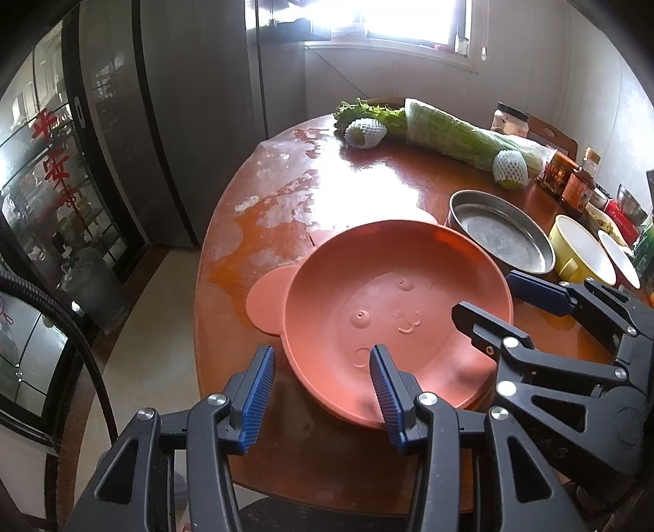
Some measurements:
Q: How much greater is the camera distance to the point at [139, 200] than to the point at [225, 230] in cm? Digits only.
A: 81.2
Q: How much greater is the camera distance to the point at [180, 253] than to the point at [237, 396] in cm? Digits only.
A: 118.6
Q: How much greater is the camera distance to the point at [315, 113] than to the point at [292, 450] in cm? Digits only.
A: 103.4
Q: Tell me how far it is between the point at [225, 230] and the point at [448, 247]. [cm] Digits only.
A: 19.9
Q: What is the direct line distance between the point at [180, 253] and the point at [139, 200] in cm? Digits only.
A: 40.8
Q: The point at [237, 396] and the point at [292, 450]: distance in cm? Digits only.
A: 5.7
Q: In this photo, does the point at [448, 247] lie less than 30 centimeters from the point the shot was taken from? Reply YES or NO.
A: YES
